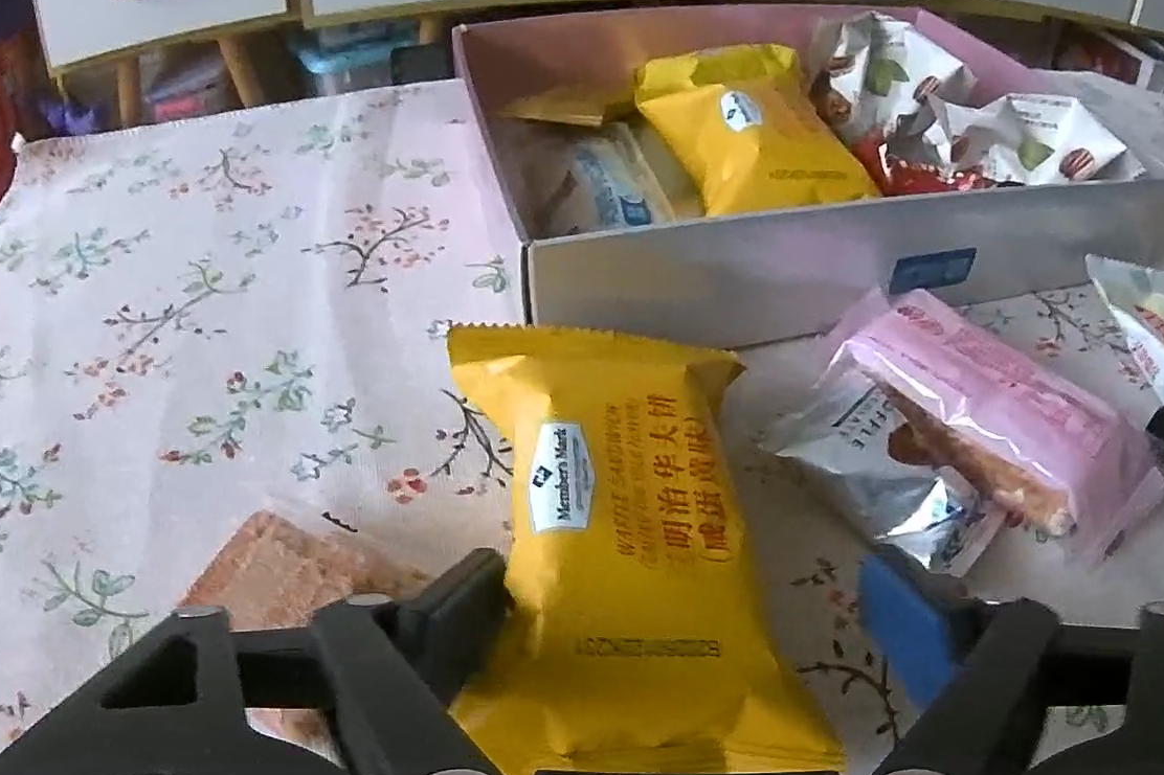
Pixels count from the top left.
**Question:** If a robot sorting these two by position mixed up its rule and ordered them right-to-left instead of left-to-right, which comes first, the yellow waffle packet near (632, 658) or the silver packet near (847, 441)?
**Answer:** the silver packet

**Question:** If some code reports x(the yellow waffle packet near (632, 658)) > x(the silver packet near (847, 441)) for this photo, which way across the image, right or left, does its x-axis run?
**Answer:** left

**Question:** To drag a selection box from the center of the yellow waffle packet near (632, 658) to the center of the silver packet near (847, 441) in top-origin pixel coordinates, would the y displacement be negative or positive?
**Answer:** negative

